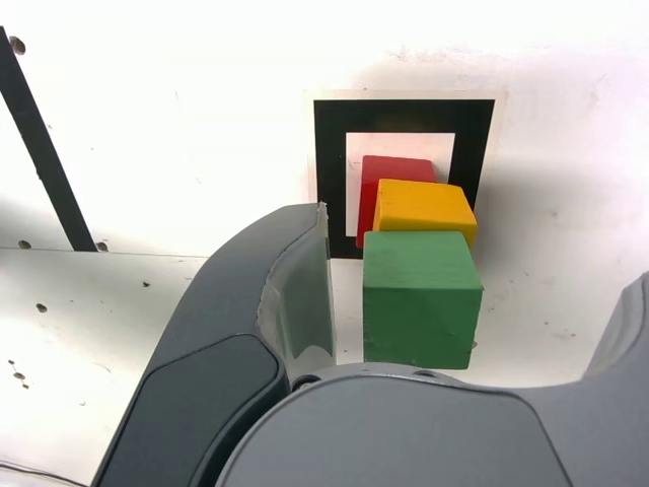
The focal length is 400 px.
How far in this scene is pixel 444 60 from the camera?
0.203 metres

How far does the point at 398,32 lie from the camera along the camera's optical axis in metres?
0.198

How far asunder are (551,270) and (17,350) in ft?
1.533

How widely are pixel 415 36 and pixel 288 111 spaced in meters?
0.077

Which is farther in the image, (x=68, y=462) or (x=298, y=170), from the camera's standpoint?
(x=68, y=462)

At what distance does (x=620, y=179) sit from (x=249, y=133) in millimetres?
216

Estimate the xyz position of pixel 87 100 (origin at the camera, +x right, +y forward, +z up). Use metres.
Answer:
(-0.140, 0.235, 0.086)

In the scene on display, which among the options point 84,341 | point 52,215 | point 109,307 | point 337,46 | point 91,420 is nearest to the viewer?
point 337,46

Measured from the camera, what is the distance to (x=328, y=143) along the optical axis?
0.233 m

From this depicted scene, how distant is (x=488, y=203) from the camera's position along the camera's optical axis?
0.242m

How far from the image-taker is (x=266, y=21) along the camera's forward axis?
0.663ft

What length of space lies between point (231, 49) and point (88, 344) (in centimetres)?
29.6

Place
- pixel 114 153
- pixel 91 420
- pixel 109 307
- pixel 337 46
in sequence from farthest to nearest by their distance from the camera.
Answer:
pixel 91 420
pixel 109 307
pixel 114 153
pixel 337 46

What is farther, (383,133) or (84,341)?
(84,341)

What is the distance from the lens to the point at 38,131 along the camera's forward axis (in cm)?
24.9

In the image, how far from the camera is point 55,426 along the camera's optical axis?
0.446 m

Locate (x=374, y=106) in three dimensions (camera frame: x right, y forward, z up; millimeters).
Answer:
(29, 218, 76)

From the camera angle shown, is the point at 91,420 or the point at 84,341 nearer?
the point at 84,341

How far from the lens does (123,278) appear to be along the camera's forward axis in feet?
1.017

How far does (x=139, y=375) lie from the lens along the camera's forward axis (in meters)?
0.376

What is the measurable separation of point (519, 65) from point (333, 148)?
106 millimetres

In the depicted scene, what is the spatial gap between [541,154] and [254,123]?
0.543ft

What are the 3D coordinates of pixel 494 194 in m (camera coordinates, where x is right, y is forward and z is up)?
(0.105, 0.238, 0.030)
